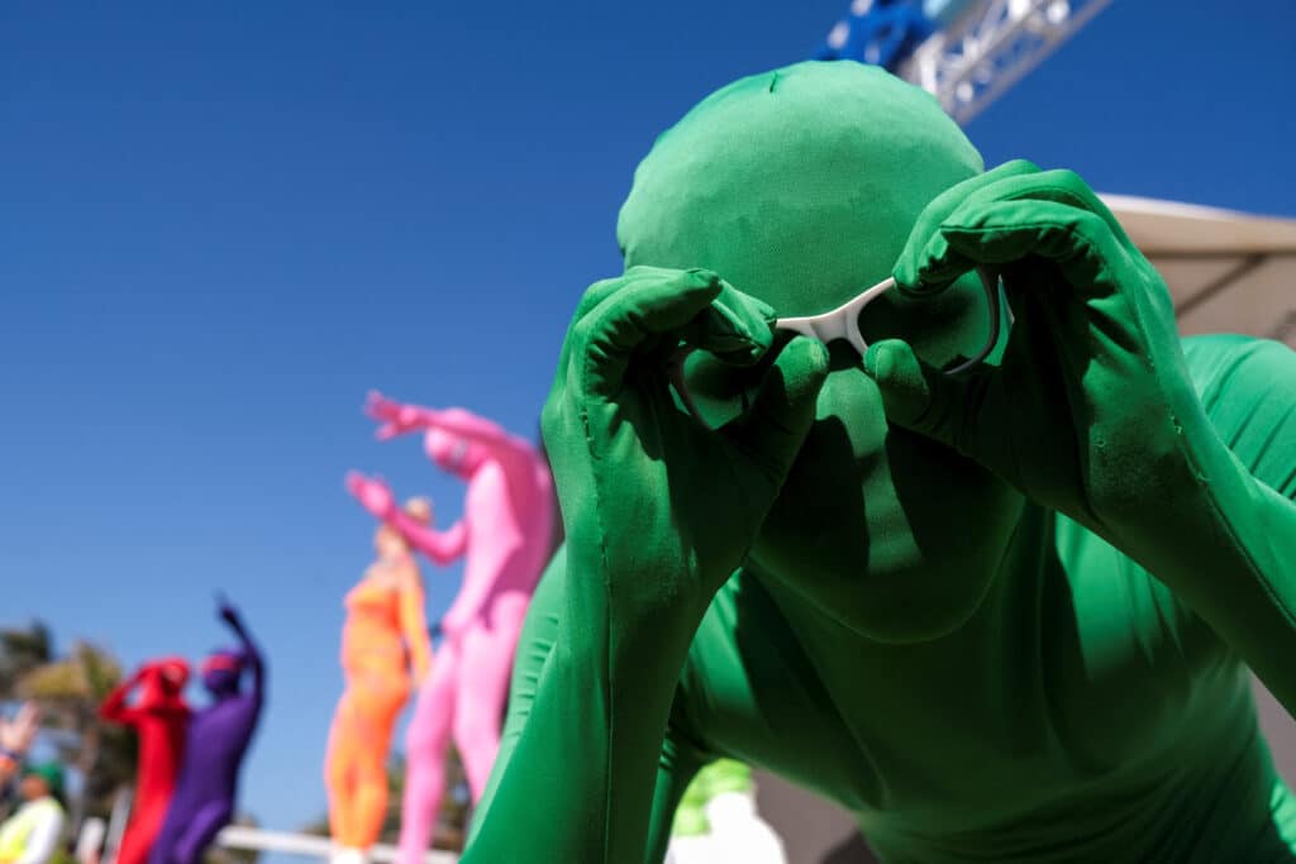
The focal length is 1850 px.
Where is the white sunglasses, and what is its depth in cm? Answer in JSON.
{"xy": [851, 332], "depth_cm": 77.9}
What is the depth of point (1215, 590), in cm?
72.7
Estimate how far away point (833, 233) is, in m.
0.789
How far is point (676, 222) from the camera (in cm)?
81.7
